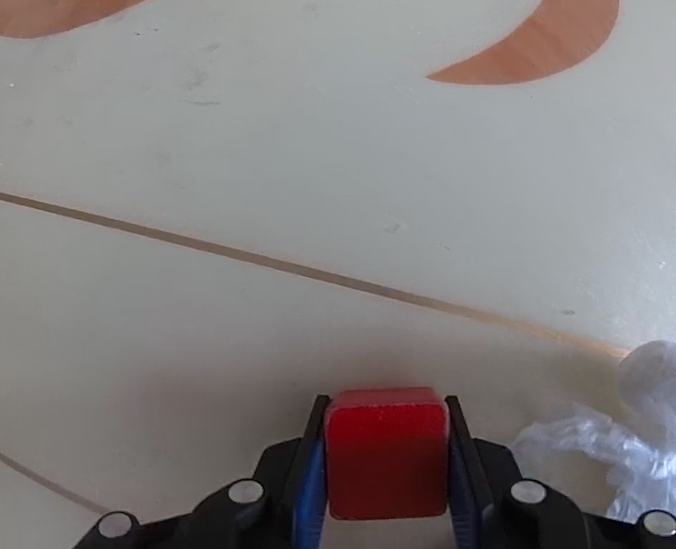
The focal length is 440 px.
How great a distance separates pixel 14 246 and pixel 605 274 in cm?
22.6

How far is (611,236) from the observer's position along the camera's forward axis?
0.459 ft

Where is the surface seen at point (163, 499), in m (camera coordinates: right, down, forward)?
(-0.061, 0.075, 0.128)

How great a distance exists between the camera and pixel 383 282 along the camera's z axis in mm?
138

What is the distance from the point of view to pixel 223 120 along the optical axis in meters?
0.147

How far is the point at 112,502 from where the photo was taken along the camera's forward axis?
127 mm

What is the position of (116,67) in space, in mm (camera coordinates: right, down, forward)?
(-94, -86, 152)

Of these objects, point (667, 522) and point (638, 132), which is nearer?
point (667, 522)

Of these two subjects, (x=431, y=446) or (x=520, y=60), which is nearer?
(x=431, y=446)

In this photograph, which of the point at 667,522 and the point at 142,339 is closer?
the point at 667,522

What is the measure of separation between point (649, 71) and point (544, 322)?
136 millimetres

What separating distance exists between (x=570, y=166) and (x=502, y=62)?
0.162 ft

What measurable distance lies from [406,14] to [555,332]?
134 mm

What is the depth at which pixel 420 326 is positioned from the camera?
0.136 m

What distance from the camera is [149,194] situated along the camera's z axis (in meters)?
0.143

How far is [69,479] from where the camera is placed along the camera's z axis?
12.8 cm

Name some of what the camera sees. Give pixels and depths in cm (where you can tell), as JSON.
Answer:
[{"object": "cream table", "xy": [317, 165], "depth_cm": 14.4}, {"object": "crumpled clear plastic bag", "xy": [654, 437]}, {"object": "red block", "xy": [387, 452], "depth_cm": 9.4}]

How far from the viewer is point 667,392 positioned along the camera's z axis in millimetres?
94
